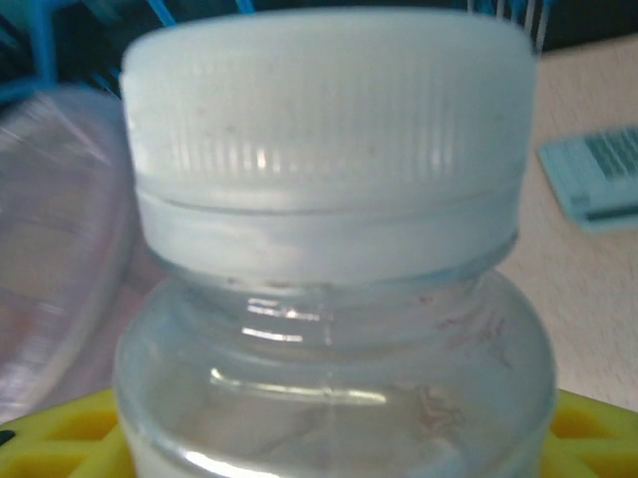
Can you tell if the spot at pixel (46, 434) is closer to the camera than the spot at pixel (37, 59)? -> Yes
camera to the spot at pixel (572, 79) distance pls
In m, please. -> 0.512 m
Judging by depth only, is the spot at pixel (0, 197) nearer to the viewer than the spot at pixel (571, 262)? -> Yes
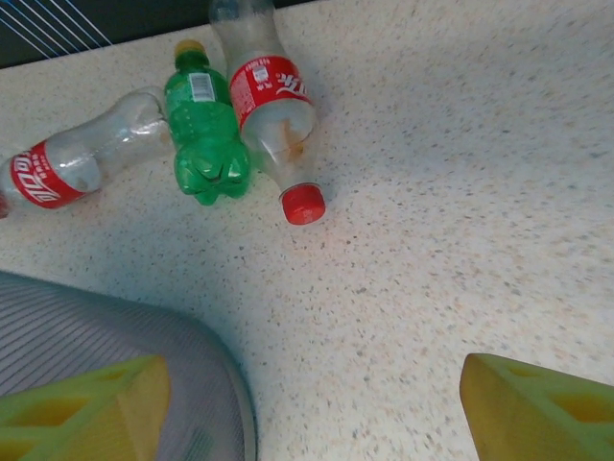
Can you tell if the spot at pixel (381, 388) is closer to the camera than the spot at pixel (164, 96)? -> Yes
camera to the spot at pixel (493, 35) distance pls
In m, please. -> 0.297 m
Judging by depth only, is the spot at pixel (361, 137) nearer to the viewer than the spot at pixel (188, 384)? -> No
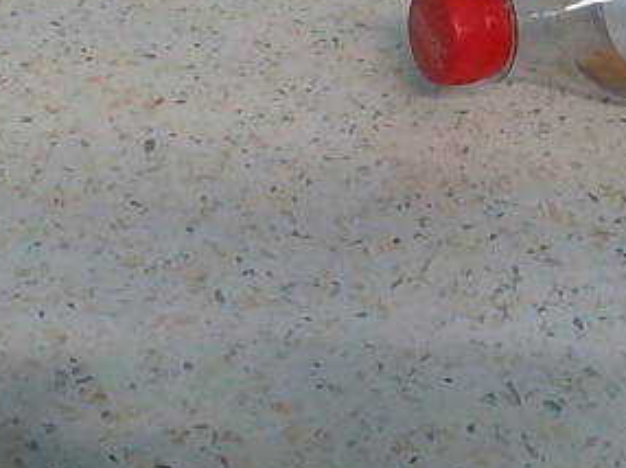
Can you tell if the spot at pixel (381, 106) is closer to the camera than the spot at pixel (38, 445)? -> No
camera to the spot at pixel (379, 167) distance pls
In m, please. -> 0.246 m
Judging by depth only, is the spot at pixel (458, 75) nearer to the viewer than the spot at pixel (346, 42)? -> Yes
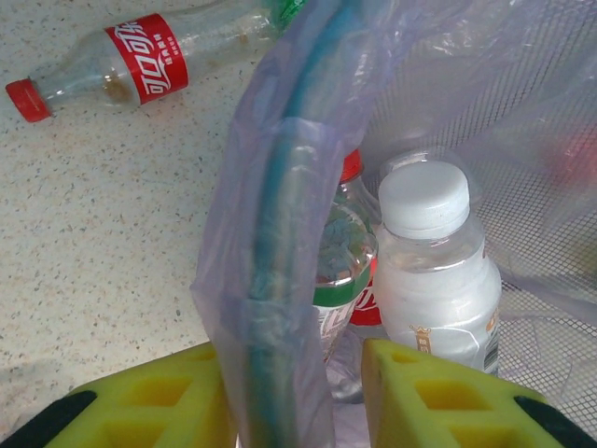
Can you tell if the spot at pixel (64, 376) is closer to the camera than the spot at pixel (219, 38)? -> Yes
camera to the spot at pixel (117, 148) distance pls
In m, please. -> 0.320 m
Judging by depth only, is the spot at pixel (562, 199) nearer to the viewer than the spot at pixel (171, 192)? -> Yes
